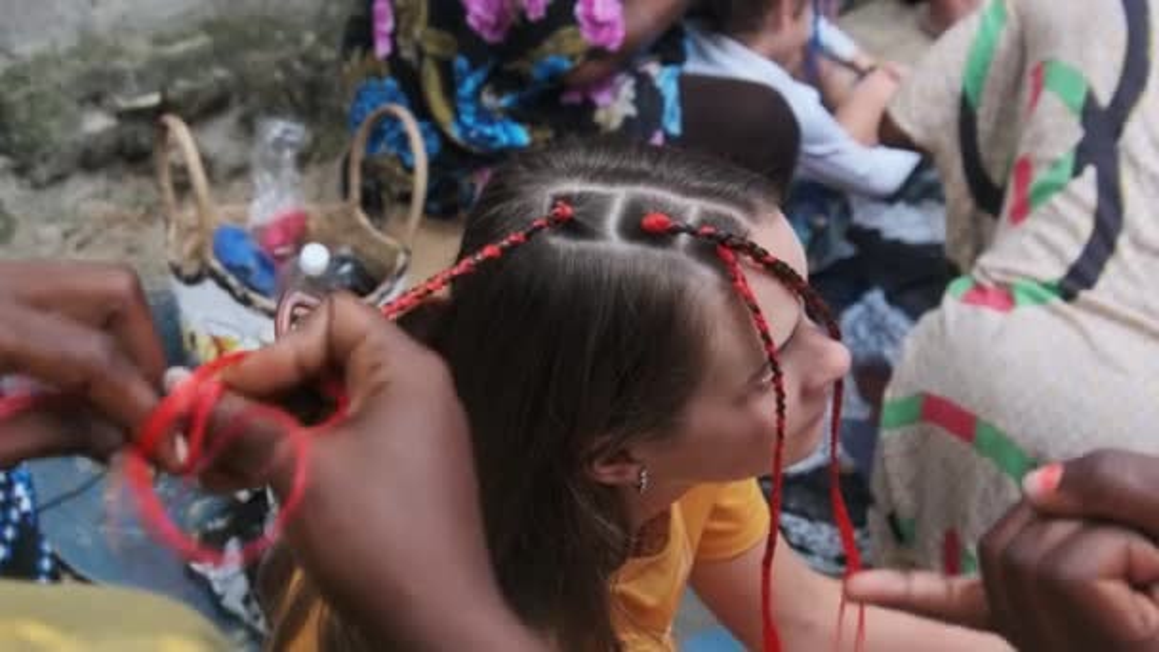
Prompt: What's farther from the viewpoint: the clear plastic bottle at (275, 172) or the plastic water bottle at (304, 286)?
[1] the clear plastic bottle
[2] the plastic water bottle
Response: 1

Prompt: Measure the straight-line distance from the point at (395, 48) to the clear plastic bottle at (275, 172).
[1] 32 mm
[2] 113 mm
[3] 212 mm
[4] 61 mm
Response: 3

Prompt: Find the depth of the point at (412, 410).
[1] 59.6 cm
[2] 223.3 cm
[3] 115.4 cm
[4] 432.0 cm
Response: 3

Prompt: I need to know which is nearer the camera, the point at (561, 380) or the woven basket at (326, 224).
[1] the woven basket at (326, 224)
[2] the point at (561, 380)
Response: 2

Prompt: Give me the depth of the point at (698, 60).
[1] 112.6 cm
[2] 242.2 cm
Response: 2

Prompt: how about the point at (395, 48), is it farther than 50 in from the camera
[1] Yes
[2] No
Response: 1

